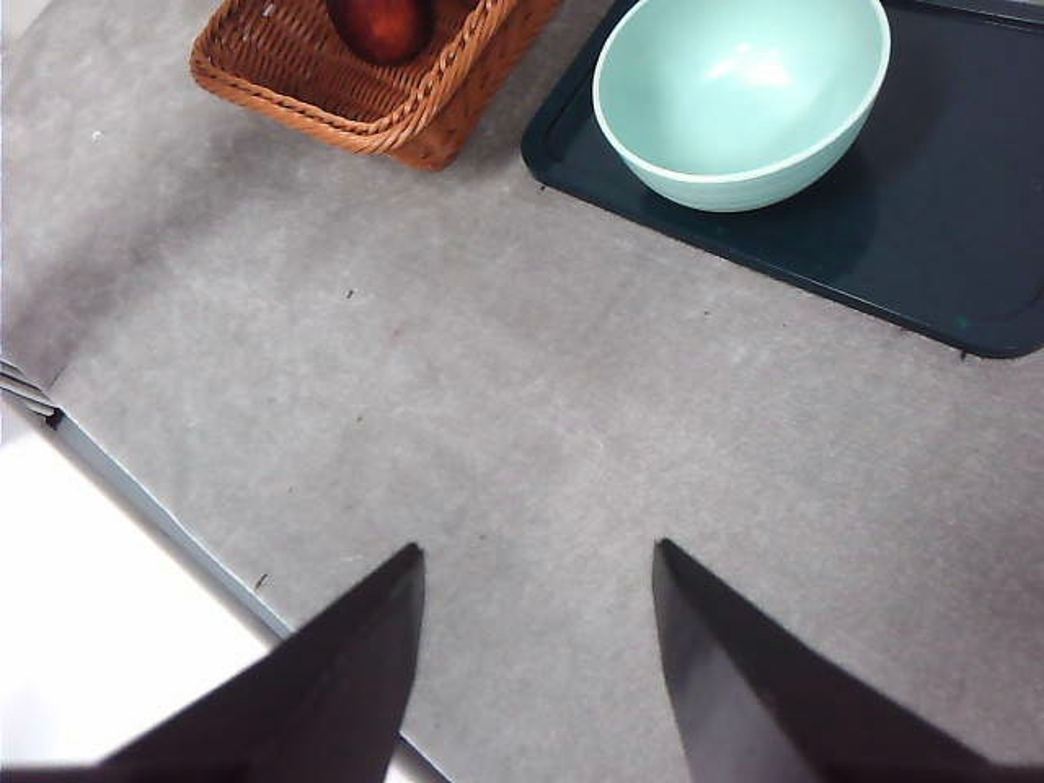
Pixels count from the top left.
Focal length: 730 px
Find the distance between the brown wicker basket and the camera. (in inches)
18
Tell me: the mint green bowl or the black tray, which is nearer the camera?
black tray
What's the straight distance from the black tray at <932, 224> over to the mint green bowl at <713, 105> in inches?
5
